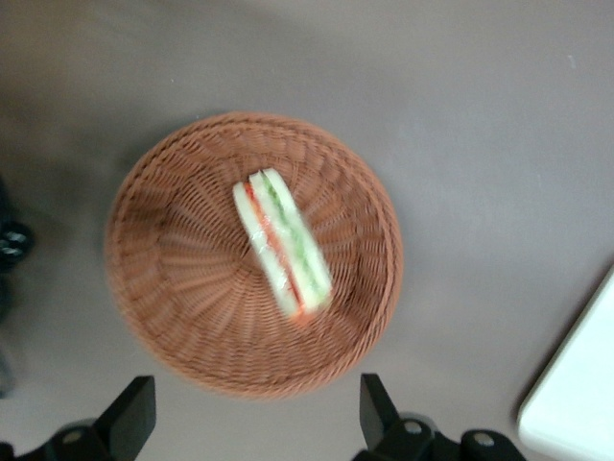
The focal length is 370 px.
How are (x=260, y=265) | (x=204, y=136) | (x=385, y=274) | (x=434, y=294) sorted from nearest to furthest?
(x=204, y=136)
(x=385, y=274)
(x=260, y=265)
(x=434, y=294)

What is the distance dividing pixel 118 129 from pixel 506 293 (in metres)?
0.465

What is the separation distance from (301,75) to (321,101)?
0.106 ft

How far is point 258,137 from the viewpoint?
35.4 centimetres

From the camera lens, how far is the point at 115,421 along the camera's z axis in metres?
0.108

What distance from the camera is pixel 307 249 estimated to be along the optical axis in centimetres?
31.3

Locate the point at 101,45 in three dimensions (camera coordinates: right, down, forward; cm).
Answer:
(-20.7, -18.8, 36.7)

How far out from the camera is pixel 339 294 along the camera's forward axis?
1.347 ft

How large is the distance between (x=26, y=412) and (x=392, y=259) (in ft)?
1.584

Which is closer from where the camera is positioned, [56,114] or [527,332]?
[56,114]

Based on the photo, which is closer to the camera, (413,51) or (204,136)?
(204,136)

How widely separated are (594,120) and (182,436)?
1.963 ft

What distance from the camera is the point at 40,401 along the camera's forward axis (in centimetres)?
45.6

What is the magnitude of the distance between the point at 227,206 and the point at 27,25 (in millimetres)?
259

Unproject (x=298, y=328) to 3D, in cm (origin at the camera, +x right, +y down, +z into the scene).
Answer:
(-1.2, 10.6, 42.3)

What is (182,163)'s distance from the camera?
36.0cm

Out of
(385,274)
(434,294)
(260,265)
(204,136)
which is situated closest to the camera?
(204,136)

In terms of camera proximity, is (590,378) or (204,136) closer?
(204,136)

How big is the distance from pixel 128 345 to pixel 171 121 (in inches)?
10.43

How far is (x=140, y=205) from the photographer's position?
0.365m

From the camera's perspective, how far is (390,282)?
36.5 cm

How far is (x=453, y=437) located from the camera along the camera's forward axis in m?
0.473

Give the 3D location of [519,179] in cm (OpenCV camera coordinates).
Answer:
(22.7, -6.1, 40.0)
